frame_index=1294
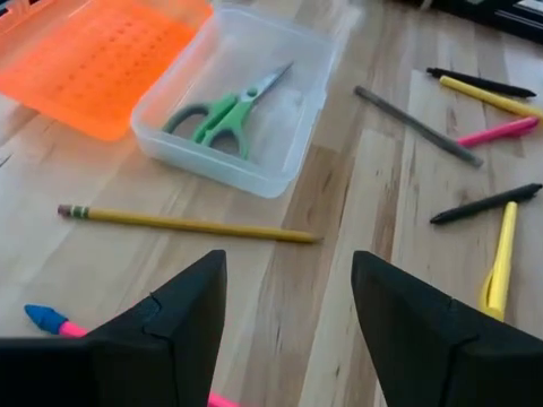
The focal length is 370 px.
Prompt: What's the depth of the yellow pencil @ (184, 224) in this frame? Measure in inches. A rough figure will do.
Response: Around 10 in.

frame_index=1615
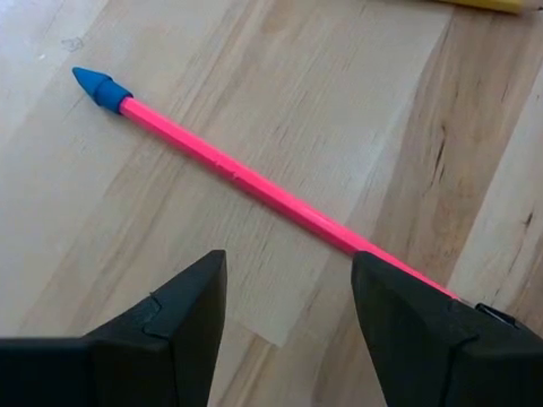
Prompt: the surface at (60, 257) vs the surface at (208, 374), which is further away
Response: The surface at (60, 257).

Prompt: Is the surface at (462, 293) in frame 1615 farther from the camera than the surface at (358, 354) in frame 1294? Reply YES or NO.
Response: NO.

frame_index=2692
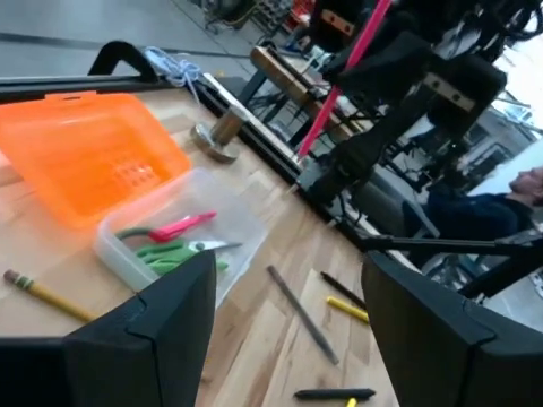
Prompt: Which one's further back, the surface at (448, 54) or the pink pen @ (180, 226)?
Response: The pink pen @ (180, 226).

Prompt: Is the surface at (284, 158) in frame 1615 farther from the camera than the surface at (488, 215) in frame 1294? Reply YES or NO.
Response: NO.

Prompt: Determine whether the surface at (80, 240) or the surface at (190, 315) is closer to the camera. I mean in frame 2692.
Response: The surface at (190, 315).

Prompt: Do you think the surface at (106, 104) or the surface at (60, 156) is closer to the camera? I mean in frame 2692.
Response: The surface at (60, 156).

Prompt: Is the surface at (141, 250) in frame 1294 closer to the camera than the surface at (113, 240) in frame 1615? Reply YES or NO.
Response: NO.

